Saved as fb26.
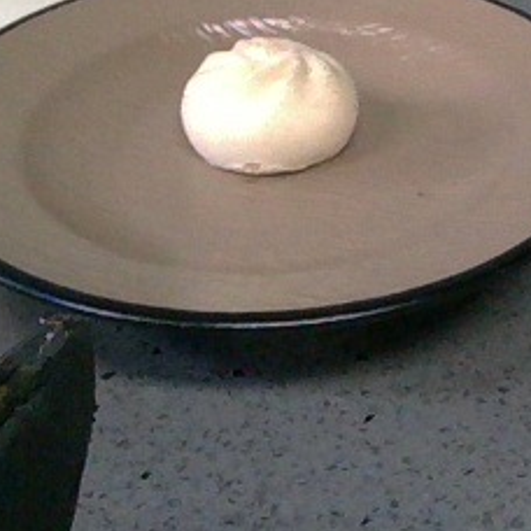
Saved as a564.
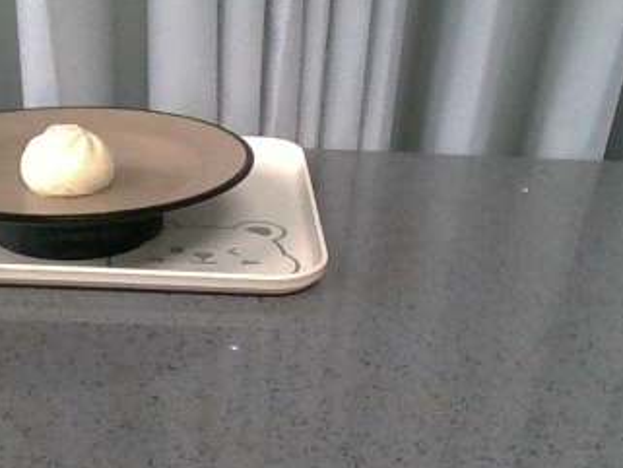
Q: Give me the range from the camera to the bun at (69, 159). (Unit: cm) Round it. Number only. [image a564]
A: 47
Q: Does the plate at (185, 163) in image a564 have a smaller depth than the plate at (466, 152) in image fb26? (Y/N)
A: N.
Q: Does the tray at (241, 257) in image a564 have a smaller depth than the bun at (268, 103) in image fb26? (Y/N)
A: N.
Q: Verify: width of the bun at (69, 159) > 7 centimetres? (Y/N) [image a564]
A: N.
